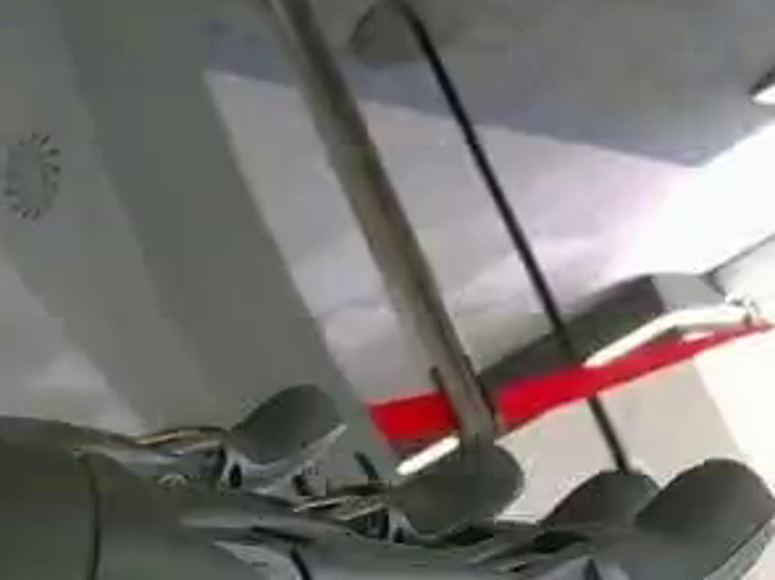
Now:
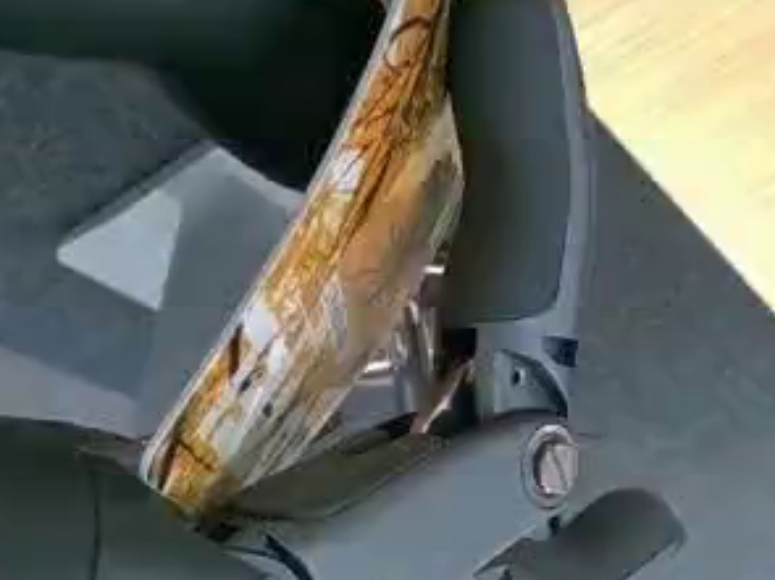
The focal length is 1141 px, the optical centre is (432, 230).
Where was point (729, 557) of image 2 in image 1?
[619, 78]
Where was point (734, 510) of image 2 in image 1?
[615, 30]
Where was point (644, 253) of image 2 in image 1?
out of view
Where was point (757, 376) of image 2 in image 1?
out of view
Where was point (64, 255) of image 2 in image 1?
out of view
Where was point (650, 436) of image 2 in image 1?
out of view
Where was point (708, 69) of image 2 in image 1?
out of view
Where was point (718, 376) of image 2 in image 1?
out of view
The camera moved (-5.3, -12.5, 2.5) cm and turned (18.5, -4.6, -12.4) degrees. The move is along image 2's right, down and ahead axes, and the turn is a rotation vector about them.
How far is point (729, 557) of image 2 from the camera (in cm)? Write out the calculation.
In image 1: (619, 78)
Lens distortion: small
Corrected for the turn = (619, 78) rotated by (-18.5, 4.6, 12.4) degrees = (707, 504)
Shift in y = 504 - 557 = -53 px
Pixels from centre = 504 - 230 = 274 px
Depth = (focal length × move down - pixels from centre × move ahead) / shift = (1141 × (-12.5) - 274 × 2.5) / (-53) = (-14262.5 - 685) / (-53) = -14947.5 / (-53) = 282.0 cm
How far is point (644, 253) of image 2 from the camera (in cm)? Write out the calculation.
In image 1: out of view, so can't triangulate
Depth ≈ 169.4 cm
